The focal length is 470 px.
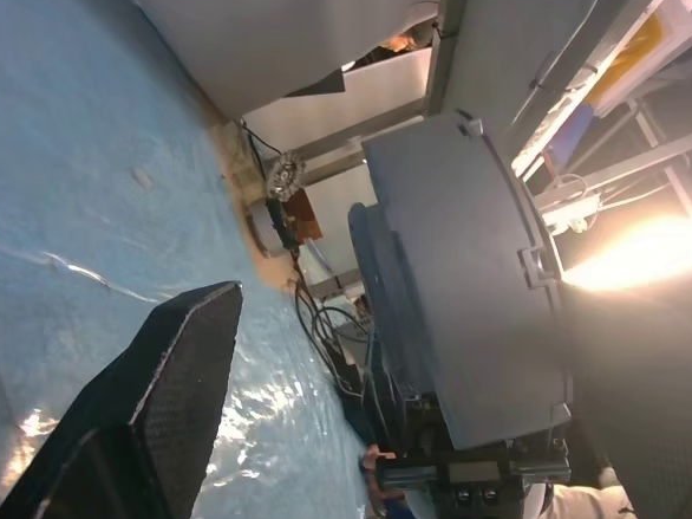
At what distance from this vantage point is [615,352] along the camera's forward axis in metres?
0.076

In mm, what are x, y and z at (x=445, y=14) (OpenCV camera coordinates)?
(145, -354, 676)

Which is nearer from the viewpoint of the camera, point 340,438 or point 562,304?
point 562,304

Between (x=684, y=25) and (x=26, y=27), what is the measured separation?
0.665 meters

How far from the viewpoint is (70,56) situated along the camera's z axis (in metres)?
0.325

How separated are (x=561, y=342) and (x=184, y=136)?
509 millimetres

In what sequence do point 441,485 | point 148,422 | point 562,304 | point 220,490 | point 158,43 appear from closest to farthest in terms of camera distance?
1. point 148,422
2. point 562,304
3. point 441,485
4. point 220,490
5. point 158,43

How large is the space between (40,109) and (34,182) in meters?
0.062

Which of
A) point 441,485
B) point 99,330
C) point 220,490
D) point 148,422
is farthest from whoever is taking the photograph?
point 220,490

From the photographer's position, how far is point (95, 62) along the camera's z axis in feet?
1.190

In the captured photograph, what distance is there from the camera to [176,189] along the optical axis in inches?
16.23

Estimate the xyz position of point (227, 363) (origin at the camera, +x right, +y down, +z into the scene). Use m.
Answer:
(-0.025, 0.022, 0.098)

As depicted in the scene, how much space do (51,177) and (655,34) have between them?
0.689 metres

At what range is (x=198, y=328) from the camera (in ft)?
0.264

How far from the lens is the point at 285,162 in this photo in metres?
0.781

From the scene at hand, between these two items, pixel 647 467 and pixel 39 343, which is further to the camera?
pixel 39 343

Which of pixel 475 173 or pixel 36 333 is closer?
pixel 475 173

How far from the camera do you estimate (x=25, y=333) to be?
0.561ft

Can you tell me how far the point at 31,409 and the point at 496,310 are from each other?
0.158 m

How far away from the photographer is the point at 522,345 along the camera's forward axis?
0.301ft

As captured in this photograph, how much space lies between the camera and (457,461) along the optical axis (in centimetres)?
16.4

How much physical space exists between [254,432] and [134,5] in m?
0.499

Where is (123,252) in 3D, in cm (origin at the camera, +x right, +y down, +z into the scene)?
(-13.0, -0.4, 27.2)
